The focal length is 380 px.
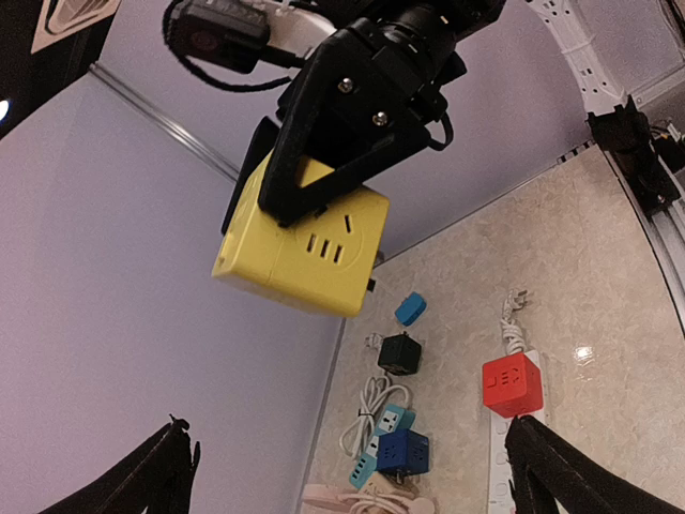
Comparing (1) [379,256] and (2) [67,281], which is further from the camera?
(1) [379,256]

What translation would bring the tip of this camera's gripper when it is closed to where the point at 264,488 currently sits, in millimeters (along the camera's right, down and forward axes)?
(-162, 419, 567)

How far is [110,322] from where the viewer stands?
1.992 feet

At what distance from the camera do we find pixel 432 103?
17.6 centimetres

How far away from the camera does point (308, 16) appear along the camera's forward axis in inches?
6.91

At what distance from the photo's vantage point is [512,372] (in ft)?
1.343

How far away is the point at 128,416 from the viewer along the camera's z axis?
56.0 cm

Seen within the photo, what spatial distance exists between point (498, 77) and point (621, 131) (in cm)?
29.7

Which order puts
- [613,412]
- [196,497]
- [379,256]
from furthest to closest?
[379,256] → [196,497] → [613,412]

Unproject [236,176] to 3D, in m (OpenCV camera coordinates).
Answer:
(-0.281, -0.212, 0.945)

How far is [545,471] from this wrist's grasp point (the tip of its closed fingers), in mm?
52

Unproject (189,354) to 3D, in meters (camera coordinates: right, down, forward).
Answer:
(-0.305, 0.193, 0.693)

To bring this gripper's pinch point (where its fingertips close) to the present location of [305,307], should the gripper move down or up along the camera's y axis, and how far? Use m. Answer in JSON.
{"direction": "up", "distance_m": 0.028}

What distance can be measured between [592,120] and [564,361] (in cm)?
34.1

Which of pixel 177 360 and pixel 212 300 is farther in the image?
pixel 212 300

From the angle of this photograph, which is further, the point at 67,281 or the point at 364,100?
the point at 67,281

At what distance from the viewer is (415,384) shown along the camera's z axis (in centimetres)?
64.3

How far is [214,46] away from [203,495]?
0.715 meters

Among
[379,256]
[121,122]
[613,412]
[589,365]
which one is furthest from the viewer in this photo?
[379,256]

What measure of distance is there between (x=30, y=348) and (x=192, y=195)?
0.511 meters

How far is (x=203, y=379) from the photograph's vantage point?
27.15 inches

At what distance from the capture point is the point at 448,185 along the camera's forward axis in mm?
859

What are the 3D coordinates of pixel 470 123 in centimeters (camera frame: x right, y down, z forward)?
(26.4, -27.9, 72.8)

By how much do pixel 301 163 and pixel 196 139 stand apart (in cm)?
87.2

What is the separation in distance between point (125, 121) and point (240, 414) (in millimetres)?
740

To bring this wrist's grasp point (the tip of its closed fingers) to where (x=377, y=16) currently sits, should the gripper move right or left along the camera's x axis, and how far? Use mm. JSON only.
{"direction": "right", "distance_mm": 21}

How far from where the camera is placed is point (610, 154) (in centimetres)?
55.8
